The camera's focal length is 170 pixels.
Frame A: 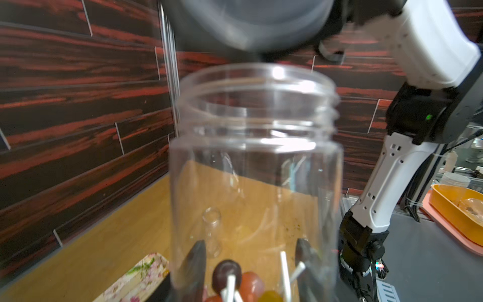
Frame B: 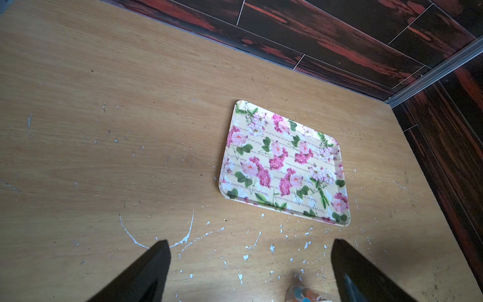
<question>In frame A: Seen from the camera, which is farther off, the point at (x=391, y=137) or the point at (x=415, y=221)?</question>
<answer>the point at (x=415, y=221)</answer>
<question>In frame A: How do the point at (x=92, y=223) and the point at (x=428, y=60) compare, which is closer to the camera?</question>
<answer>the point at (x=428, y=60)</answer>
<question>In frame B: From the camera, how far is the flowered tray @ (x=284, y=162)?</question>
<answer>~37 centimeters</answer>
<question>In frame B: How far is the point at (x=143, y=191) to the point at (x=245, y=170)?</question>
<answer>~17 centimeters</answer>
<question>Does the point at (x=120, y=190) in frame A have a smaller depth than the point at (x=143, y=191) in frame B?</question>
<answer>no</answer>
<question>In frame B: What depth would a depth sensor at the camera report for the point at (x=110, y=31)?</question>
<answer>~34 centimeters</answer>
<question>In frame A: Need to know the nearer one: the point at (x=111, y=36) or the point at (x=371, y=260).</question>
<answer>the point at (x=371, y=260)</answer>
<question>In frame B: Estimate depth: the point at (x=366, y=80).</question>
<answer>~63 centimeters</answer>
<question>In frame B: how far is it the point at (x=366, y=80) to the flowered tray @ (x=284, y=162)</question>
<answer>~52 centimeters</answer>
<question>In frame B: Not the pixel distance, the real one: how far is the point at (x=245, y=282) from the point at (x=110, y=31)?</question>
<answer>~50 centimeters</answer>
